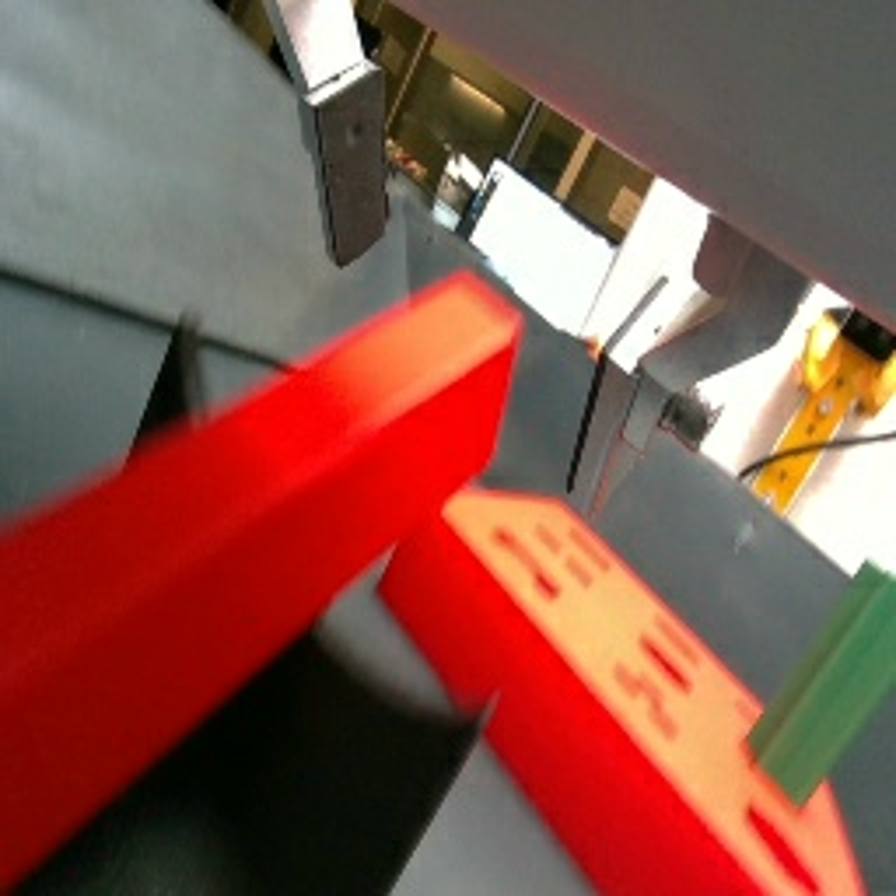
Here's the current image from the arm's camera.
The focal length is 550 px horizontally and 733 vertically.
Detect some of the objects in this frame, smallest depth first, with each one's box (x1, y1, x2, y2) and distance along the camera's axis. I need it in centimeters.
1. red block: [0, 276, 518, 889]; 8.4 cm
2. red block: [382, 490, 864, 896]; 22.1 cm
3. green block: [749, 564, 896, 805]; 26.5 cm
4. white monitor: [469, 161, 616, 336]; 211.7 cm

